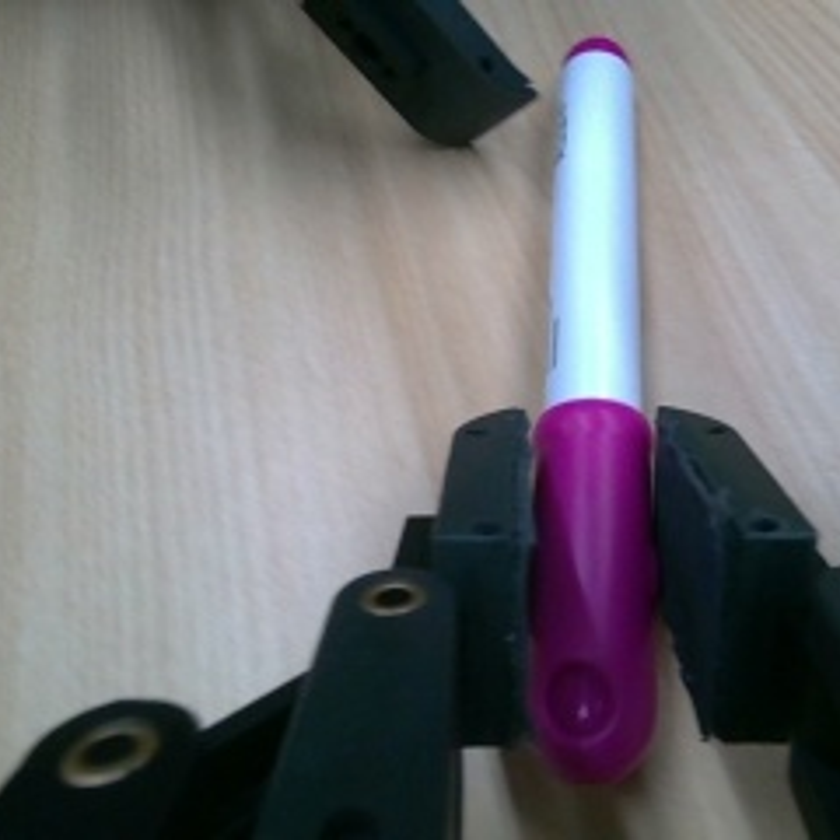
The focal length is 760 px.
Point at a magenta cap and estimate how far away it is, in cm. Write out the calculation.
Pixel: (593, 701)
Endpoints: (593, 400), (593, 782)
Span in the image = 782 − 400 = 382 px
Real span ≈ 4.1 cm
Depth = focal length × real span / span in the image = 760 × 4.1 / 382 = 8.2 cm
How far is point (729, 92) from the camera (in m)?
0.163
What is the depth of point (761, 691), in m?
0.072
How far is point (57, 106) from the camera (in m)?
0.162
